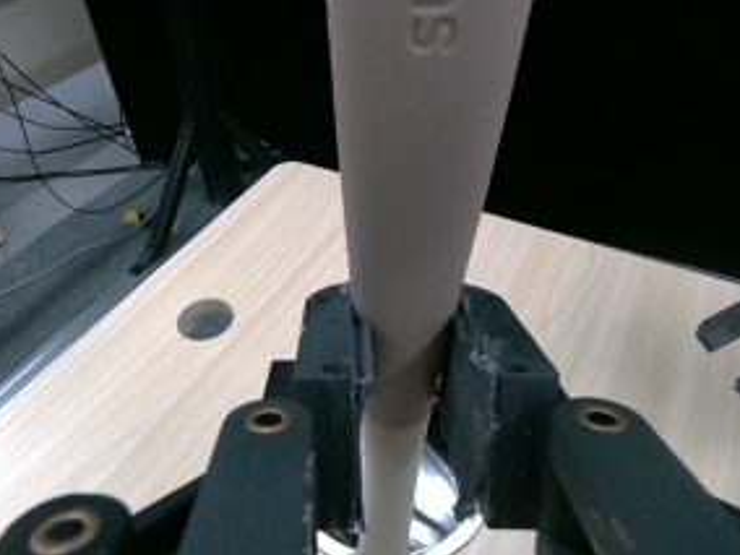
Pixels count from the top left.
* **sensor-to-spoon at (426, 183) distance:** 7.1 cm
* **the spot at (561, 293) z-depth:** 51.8 cm
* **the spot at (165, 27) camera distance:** 134.0 cm
